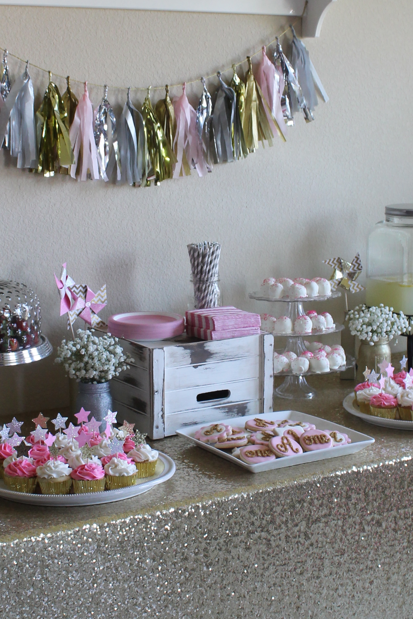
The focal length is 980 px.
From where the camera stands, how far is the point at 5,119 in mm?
2003

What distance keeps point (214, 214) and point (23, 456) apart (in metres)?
0.89

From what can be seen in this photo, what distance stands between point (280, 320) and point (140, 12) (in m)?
0.77

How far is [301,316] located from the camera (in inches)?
89.7

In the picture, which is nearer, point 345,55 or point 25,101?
point 25,101

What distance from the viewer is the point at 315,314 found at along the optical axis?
2.32 metres

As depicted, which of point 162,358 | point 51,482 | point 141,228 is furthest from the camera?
point 141,228

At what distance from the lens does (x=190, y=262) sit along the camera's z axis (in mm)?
2264

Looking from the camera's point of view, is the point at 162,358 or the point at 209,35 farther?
the point at 209,35

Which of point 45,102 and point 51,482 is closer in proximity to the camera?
point 51,482

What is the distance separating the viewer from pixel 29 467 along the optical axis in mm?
1621

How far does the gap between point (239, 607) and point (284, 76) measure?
1.26 meters

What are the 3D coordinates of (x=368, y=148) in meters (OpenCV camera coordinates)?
(0.43, -0.43, 2.59)

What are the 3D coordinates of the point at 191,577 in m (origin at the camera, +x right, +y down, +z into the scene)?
(-0.03, 0.44, 1.65)

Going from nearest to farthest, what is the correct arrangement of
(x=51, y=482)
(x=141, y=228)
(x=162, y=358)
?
1. (x=51, y=482)
2. (x=162, y=358)
3. (x=141, y=228)

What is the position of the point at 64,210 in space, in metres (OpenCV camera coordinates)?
(-0.32, -0.22, 2.16)

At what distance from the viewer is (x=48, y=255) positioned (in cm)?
216

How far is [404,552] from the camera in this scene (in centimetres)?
194

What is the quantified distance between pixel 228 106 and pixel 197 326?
58 centimetres

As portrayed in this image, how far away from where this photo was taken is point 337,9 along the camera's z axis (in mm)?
2472

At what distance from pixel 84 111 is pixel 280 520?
955 millimetres

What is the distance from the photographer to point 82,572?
60.5 inches

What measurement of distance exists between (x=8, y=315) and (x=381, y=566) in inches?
33.8
